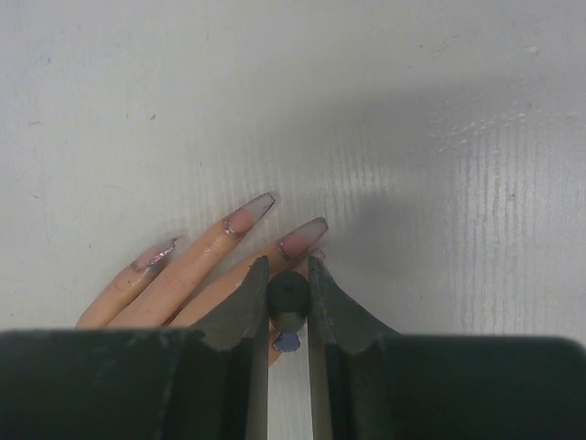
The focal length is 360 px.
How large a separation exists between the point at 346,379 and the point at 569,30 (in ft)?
0.47

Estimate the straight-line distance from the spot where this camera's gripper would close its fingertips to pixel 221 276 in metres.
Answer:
0.03

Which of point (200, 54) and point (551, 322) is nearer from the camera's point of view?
point (551, 322)

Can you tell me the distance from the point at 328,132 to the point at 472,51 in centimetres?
6.1

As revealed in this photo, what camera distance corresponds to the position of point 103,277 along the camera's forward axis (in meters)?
0.20

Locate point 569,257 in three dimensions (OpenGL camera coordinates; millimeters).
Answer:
(100, -12, -129)

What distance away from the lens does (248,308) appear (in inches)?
3.63

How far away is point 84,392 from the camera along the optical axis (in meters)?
0.03

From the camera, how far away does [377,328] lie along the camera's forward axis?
0.258 feet

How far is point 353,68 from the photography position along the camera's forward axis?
0.476 ft

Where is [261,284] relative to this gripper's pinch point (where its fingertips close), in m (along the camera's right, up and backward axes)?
(-0.009, -0.001, 0.038)

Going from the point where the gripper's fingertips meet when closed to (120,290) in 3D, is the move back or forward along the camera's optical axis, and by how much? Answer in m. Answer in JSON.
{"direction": "forward", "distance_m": 0.026}

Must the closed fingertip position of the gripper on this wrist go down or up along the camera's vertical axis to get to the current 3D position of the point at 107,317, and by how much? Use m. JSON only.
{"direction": "down", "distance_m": 0.029}

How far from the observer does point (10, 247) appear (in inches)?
8.87

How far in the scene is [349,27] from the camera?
144 millimetres

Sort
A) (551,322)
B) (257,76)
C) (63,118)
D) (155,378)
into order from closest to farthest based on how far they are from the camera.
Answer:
1. (155,378)
2. (551,322)
3. (257,76)
4. (63,118)

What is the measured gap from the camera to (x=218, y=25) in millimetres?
162

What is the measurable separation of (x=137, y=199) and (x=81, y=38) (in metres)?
0.09

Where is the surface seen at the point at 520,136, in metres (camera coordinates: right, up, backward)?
(0.083, 0.032, -0.129)

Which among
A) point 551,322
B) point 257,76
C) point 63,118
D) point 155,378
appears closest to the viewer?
point 155,378

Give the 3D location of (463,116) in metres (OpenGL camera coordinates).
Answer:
(0.064, 0.041, -0.134)

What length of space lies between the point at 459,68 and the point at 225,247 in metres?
0.12

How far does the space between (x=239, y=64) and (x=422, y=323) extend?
0.14 metres

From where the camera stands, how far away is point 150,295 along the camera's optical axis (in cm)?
16.3

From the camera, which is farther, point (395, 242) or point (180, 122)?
point (180, 122)

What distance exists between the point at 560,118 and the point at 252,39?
0.412ft

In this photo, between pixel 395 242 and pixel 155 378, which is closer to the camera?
pixel 155 378
